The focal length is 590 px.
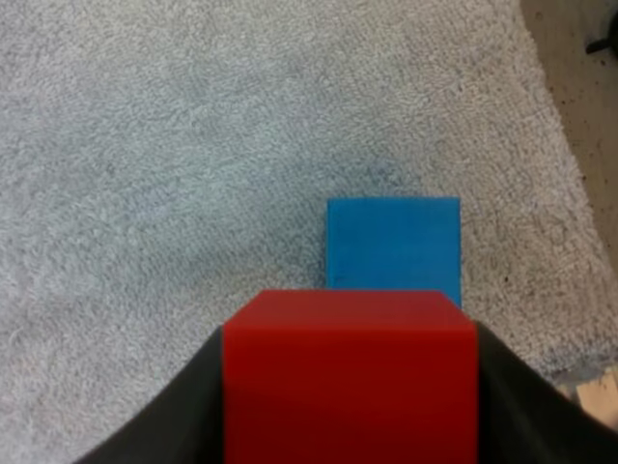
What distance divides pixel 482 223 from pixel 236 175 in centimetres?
9.1

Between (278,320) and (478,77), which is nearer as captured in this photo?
(278,320)

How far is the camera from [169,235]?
0.690 feet

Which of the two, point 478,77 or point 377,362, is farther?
point 478,77

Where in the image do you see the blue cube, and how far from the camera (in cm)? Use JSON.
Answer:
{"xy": [394, 242], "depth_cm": 17.0}

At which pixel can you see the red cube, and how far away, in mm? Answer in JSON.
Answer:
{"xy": [349, 376], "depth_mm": 99}

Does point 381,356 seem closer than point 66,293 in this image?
Yes

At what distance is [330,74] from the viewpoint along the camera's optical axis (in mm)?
213

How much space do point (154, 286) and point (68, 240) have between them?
0.03 metres

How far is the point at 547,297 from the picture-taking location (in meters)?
0.22

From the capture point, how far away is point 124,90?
8.26 inches

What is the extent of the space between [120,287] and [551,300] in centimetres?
15.5

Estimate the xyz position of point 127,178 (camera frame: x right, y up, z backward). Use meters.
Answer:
(-0.067, 0.022, -0.210)

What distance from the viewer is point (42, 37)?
0.21 m

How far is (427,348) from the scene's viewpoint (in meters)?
0.10

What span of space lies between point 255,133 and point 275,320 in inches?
4.73

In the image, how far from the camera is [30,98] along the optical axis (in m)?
0.21

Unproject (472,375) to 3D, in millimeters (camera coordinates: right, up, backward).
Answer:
(26, -23, -100)

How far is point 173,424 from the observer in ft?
0.28
